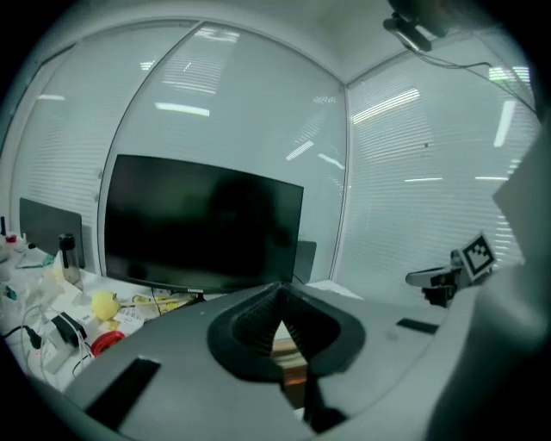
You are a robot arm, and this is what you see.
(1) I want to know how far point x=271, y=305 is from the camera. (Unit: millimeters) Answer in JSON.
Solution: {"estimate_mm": 90}
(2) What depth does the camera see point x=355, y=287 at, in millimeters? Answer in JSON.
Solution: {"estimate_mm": 631}
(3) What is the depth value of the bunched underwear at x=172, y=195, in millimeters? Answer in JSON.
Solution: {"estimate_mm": null}
